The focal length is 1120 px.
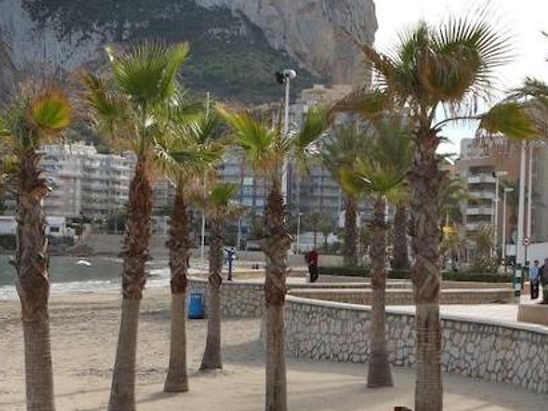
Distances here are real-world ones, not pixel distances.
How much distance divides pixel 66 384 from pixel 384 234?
7034 millimetres

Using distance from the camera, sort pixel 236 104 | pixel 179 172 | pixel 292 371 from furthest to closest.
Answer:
pixel 292 371, pixel 236 104, pixel 179 172

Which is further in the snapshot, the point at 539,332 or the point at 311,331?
the point at 311,331

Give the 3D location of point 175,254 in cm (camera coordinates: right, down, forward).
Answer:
(-191, 95, 2192)

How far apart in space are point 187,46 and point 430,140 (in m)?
3.71

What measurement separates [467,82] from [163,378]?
12.1m

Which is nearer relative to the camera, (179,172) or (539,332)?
(179,172)

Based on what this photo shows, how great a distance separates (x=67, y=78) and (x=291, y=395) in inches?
322

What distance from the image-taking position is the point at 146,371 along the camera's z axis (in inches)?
965

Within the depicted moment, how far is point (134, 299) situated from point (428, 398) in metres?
5.52

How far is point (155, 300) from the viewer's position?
1927 inches

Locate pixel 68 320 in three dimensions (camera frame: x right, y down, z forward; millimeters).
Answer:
(-7496, 4225, 41261)

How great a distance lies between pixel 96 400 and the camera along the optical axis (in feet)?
65.4

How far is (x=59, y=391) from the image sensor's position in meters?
21.5

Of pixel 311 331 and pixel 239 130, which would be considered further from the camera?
pixel 311 331

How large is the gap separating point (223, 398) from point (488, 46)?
29.9 ft

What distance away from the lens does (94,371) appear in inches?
982

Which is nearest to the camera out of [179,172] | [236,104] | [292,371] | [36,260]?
[36,260]

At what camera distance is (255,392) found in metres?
20.6

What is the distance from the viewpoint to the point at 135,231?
55.8 feet

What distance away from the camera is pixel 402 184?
22.2 m

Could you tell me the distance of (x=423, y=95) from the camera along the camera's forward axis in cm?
1358

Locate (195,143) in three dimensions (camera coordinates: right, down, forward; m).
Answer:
(-1.17, -0.92, 16.83)
